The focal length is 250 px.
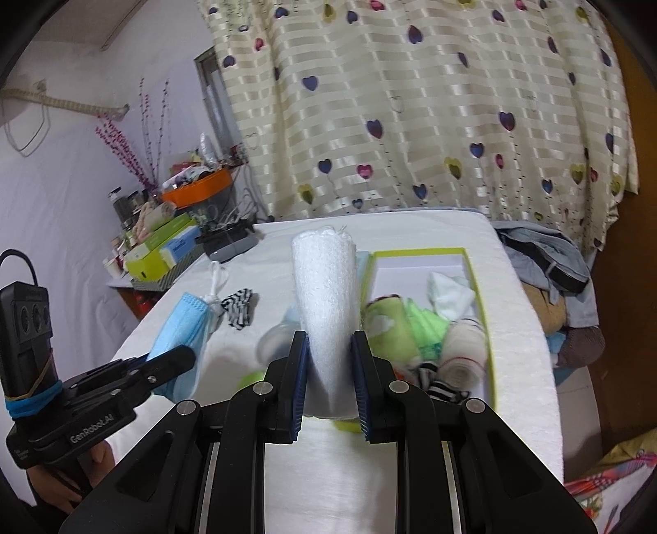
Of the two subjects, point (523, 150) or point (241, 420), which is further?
point (523, 150)

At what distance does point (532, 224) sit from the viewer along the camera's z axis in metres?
0.551

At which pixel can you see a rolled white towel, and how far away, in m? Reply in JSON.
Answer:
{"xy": [325, 296], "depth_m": 0.116}

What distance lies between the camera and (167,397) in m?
0.142

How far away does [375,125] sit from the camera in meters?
0.652

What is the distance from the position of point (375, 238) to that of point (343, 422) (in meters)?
0.385

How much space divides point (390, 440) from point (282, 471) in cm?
20.1

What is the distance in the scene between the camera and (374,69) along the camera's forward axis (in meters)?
0.499

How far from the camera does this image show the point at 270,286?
470mm

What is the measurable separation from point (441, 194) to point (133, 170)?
128.1cm

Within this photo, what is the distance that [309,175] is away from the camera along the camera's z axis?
74.9cm

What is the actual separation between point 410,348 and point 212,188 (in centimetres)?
88.7

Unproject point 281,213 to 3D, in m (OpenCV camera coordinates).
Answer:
(-0.148, -0.200, 0.797)

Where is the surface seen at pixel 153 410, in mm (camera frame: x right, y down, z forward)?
(-264, 205, 276)

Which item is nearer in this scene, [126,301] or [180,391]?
[180,391]

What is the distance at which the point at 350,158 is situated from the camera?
0.714 m

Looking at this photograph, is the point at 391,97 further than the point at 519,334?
Yes

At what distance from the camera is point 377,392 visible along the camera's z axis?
7.7 cm
